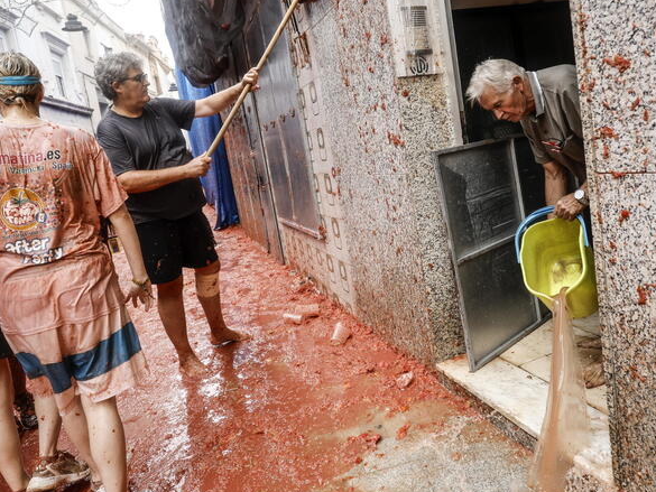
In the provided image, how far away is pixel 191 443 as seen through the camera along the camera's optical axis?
2.80m

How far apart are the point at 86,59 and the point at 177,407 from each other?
64.0ft

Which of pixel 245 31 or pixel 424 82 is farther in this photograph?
pixel 245 31

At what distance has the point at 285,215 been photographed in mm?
5987

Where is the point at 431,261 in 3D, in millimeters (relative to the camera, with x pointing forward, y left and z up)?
(2750, -566, -87)

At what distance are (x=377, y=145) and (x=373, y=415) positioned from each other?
5.05 ft

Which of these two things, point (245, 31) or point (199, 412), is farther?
point (245, 31)

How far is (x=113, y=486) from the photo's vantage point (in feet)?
6.95

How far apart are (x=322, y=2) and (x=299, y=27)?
54 cm

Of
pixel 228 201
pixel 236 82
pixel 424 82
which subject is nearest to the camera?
pixel 424 82

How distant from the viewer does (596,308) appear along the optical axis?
2.33m

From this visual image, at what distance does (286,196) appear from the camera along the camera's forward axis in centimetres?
567

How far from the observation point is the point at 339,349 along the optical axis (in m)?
3.68

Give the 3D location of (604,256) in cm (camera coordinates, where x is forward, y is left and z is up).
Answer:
(150, -82, -3)

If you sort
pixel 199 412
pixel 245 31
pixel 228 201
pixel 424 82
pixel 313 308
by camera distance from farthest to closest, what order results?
1. pixel 228 201
2. pixel 245 31
3. pixel 313 308
4. pixel 199 412
5. pixel 424 82

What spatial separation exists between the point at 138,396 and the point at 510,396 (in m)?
2.53

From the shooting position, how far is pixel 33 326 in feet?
6.43

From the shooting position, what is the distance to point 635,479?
1.60 meters

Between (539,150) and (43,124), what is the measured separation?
8.18 ft

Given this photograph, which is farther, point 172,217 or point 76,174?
point 172,217

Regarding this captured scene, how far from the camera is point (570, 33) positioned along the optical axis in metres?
4.74

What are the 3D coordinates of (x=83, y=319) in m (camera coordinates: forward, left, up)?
(2.02, 1.02, -0.31)

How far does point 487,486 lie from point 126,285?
6.62m
